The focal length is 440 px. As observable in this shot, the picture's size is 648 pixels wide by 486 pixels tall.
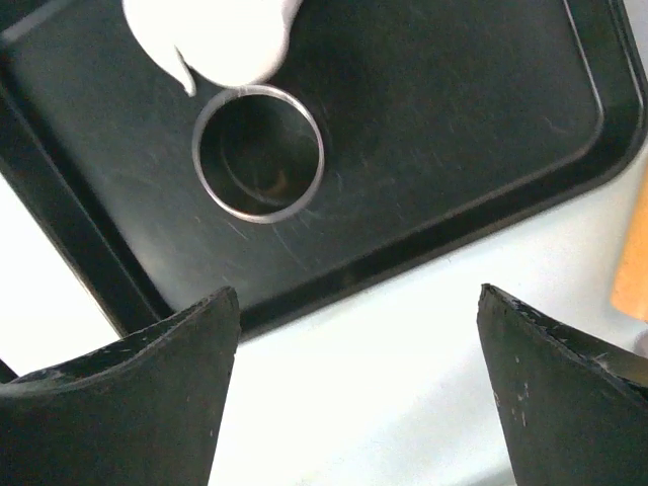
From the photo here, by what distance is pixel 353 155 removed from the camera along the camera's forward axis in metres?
0.263

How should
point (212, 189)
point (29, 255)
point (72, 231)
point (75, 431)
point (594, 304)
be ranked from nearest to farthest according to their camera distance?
point (75, 431) → point (212, 189) → point (594, 304) → point (72, 231) → point (29, 255)

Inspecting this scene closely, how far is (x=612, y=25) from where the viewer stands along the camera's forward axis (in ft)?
0.657

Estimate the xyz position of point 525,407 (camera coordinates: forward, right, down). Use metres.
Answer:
(0.103, 0.050, 0.041)

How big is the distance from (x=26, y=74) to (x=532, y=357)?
0.319 metres

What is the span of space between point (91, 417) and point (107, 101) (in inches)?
9.98

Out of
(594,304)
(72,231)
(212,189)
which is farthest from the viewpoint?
(72,231)

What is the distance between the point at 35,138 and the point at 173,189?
0.092 meters

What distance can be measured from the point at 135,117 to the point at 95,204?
0.065 m

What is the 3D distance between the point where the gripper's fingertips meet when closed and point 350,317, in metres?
0.151

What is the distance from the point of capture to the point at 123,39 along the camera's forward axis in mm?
264

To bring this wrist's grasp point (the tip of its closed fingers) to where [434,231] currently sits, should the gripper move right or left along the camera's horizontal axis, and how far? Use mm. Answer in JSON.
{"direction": "right", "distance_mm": 57}

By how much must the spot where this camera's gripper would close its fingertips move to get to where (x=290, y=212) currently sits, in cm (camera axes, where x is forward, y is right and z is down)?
(11.3, -3.2, -3.6)

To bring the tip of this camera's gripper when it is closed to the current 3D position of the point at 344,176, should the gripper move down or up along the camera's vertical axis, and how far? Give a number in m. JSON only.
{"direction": "up", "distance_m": 0.058}

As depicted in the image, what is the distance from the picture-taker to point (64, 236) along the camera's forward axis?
0.294 metres

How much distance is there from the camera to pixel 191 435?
110 millimetres

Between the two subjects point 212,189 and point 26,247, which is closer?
point 212,189

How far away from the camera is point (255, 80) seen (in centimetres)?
25.1

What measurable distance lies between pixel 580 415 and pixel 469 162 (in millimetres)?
198

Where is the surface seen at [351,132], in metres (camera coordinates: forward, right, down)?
(0.259, 0.017, -0.066)

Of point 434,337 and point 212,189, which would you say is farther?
point 434,337

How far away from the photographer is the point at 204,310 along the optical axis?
0.120 metres

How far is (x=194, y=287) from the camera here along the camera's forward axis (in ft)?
1.005

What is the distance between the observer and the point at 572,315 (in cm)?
27.2

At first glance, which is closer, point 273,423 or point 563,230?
point 563,230

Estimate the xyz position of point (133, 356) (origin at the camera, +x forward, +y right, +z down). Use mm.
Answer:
(89, -37, 22)
